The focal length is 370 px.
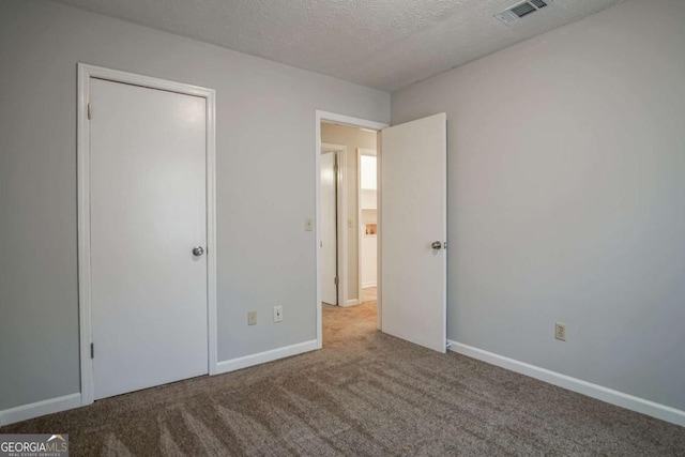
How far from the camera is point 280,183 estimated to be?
9.84 ft

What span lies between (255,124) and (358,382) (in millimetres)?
2055

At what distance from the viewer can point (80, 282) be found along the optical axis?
2221mm

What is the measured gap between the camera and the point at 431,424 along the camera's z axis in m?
2.02

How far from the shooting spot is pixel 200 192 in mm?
2627

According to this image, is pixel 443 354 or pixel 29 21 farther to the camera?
pixel 443 354

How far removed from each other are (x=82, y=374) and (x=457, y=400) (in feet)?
7.53

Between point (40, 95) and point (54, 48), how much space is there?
0.29 meters

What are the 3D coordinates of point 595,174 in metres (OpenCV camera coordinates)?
(1.58, -0.33, 2.29)

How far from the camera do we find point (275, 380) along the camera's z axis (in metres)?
2.59

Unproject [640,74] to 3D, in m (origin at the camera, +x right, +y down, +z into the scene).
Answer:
(1.71, -0.88, 2.11)

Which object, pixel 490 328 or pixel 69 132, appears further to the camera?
pixel 490 328

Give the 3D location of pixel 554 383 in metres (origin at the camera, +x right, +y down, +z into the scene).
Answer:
(1.44, 1.05, 2.49)

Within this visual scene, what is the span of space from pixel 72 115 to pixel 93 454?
6.08 ft

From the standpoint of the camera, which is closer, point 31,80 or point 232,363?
point 31,80

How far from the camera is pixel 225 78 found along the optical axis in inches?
107

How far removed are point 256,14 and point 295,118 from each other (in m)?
0.92

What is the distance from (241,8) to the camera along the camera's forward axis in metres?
2.18

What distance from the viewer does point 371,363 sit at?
2.88 m

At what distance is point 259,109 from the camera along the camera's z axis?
288 cm

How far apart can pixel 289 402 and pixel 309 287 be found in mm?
1085
